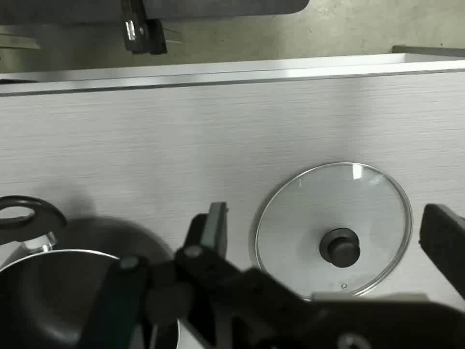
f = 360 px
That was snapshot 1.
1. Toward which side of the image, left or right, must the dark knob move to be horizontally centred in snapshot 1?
left
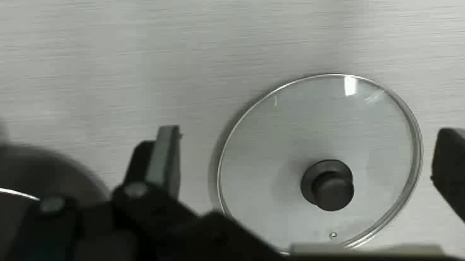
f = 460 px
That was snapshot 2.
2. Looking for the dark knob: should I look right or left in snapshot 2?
right
